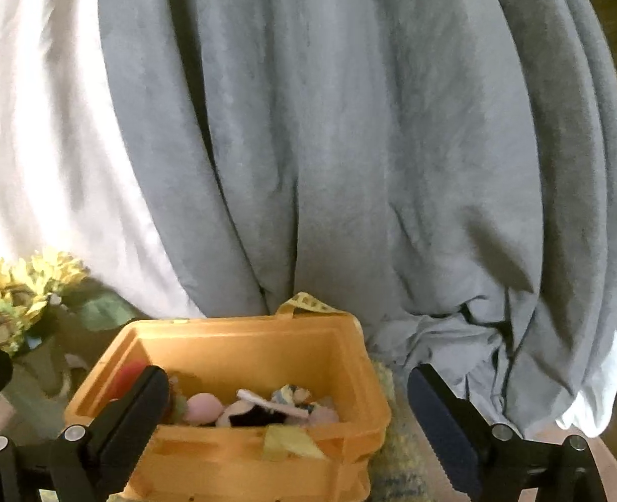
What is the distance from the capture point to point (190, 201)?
33.6 cm

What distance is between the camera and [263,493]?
243 millimetres

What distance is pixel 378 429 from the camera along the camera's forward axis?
0.203m

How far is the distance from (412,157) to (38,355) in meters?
0.533

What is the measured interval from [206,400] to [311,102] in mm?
346

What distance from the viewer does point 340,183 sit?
1.086ft

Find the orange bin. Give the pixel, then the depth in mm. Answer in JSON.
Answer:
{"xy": [242, 464], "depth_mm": 221}

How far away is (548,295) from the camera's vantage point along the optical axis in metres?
0.299

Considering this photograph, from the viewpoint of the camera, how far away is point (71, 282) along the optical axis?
1.025 ft

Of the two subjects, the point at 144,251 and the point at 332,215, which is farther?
the point at 144,251

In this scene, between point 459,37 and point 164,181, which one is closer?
point 459,37

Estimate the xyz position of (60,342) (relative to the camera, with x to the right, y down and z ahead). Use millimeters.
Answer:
(-329, 114, 302)

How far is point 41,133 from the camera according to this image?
0.293 metres

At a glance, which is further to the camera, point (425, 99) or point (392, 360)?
point (392, 360)

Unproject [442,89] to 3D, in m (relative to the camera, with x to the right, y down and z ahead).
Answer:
(0.149, -0.180, 0.286)

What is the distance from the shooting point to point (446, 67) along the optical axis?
0.270 metres

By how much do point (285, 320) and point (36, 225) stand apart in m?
0.423

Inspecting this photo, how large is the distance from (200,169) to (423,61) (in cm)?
28.6
